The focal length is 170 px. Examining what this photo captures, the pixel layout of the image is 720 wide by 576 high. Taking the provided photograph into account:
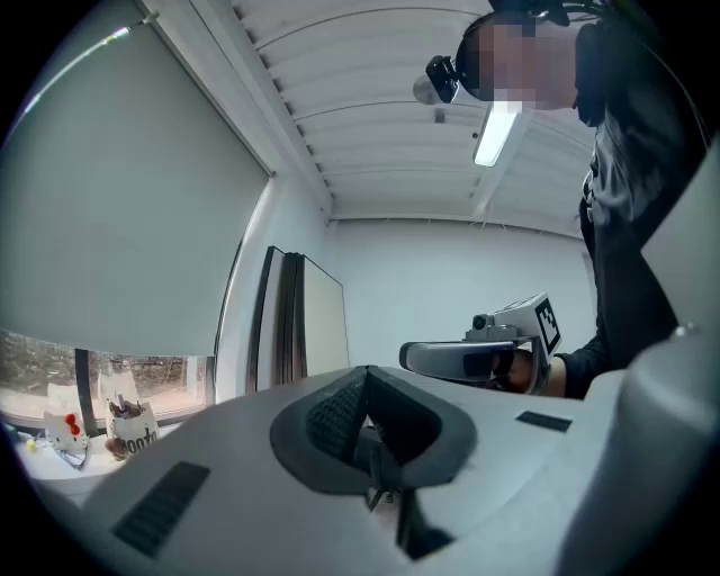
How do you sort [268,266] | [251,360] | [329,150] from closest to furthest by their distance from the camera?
1. [251,360]
2. [268,266]
3. [329,150]

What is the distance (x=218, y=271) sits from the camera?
104.0 centimetres

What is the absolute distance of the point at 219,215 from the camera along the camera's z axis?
979mm

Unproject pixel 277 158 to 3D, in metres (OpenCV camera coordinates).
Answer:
(-0.764, -1.164, 1.218)

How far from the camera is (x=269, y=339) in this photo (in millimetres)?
1105

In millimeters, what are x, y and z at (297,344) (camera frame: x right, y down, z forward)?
(-439, 395, 1081)

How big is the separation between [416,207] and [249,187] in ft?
6.215

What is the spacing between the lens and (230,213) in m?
1.065

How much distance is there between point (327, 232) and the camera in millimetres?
2359

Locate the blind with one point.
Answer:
(125,215)

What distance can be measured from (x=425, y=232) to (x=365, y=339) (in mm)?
1564

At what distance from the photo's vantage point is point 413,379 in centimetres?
8.6

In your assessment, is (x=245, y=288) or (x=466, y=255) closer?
(x=245, y=288)

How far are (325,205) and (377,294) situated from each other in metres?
1.346

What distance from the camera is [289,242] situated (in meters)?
1.548

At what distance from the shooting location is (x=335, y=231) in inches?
92.97

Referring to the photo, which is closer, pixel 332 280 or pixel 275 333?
pixel 275 333

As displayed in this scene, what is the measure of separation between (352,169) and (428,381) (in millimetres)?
2089
